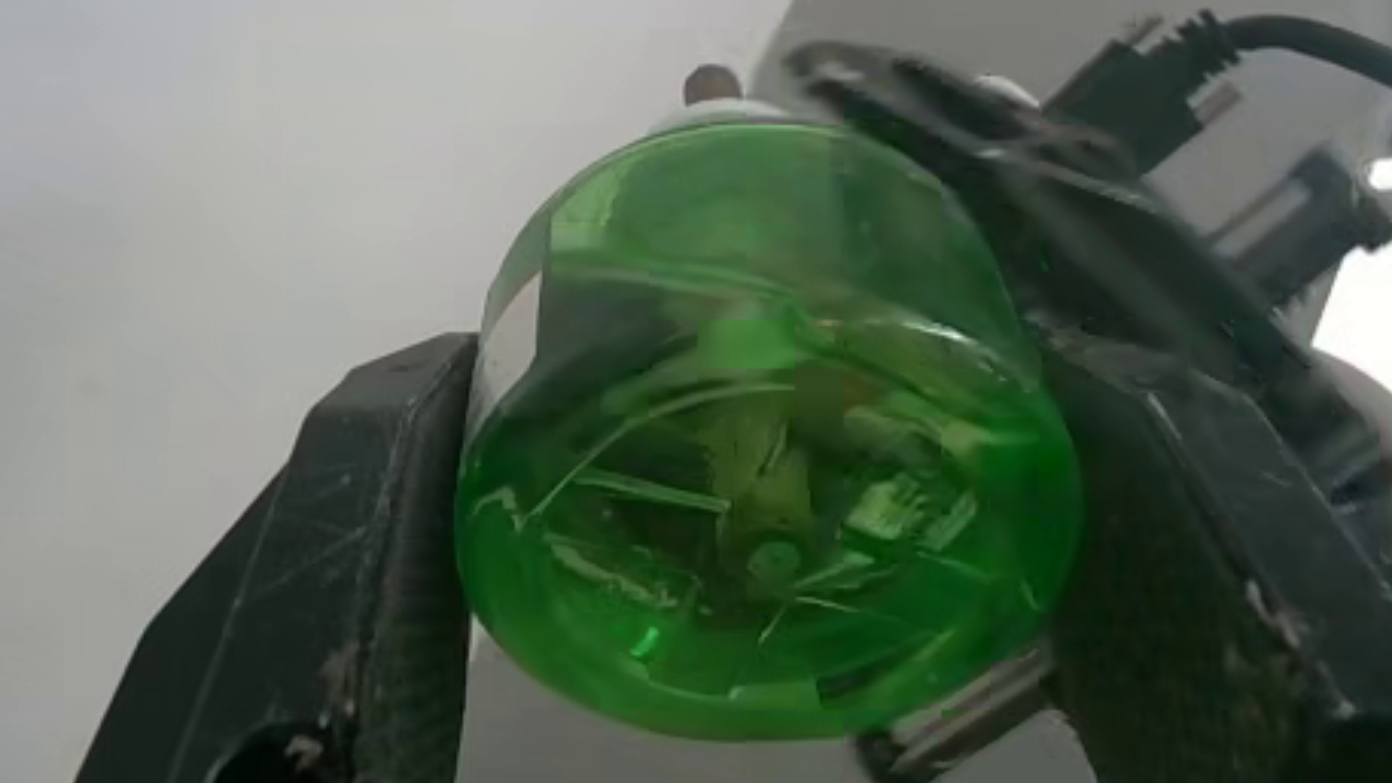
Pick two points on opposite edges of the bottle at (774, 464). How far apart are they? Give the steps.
True span ≈ 4.8 cm
Opposite edges: (728, 742), (831, 126)
Span in pixels = √((831 − 728)² + (742 − 126)²) = 625 px
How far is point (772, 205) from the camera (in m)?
0.09
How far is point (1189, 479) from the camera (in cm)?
7.0
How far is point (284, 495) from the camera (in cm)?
7.2
